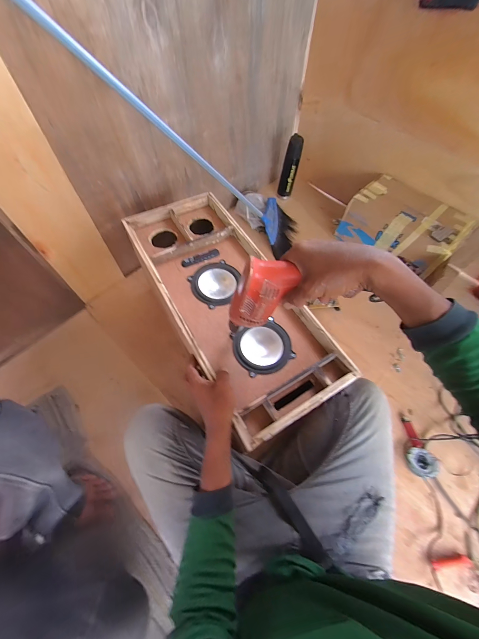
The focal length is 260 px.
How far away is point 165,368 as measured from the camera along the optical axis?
0.81 m

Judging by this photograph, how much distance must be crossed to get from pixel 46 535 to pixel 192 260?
0.65 m

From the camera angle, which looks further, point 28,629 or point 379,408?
point 379,408

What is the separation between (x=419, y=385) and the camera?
749mm

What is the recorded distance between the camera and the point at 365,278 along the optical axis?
28.9cm

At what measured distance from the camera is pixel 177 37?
0.61 m

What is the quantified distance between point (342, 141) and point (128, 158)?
0.84 m

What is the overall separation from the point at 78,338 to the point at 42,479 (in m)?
0.55

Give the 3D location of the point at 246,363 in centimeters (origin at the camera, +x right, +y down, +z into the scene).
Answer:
(1.4, 9.3, 53.9)

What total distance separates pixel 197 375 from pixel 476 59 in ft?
3.37

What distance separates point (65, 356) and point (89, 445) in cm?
27.6

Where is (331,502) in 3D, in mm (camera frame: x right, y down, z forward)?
(185, 366, 513)

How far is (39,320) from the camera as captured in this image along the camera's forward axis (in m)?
0.94

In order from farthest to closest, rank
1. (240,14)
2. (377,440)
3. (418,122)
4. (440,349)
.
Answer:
(418,122) → (240,14) → (377,440) → (440,349)

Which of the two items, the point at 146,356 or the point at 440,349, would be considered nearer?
the point at 440,349

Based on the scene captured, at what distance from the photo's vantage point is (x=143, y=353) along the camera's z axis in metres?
0.81

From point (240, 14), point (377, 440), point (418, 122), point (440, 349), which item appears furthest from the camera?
point (418, 122)

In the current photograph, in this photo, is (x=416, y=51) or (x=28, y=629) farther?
(x=416, y=51)

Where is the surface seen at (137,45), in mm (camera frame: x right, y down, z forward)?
(-226, -608, 569)

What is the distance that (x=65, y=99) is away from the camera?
547 mm

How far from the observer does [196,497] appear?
0.41m

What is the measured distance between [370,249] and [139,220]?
0.62 m

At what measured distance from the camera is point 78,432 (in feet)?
2.34
